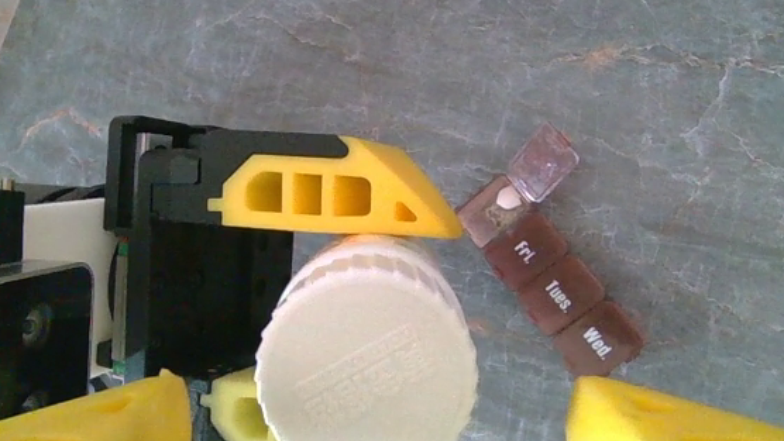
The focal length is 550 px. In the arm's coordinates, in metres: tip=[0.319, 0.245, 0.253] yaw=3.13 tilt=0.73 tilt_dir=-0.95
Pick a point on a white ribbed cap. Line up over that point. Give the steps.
White ribbed cap: pixel (365, 375)
Going straight down, the gripper lands at: (391, 396)
Offset right in the image ≈ -0.004 m
Offset up in the image ≈ 0.003 m
Image right, in the arm's axes = (cos(yaw), sin(yaw)) = (cos(3.13), sin(3.13)) = (-1.000, 0.012)
Image up, in the arm's axes = (-sin(yaw), cos(yaw)) = (-0.012, -1.000)
Move = offset right · image right + offset up · image up = -0.004 · (-1.000, 0.012) + 0.003 · (-0.012, -1.000) = (0.004, -0.003) m
Target = tip + move = (0.319, 0.245) + (0.004, -0.003) = (0.323, 0.242) m
Length of the move = √(0.004² + (-0.003)²) = 0.005 m
Lined up before moving (within 0.02 m)? 0.005 < 0.02, so yes
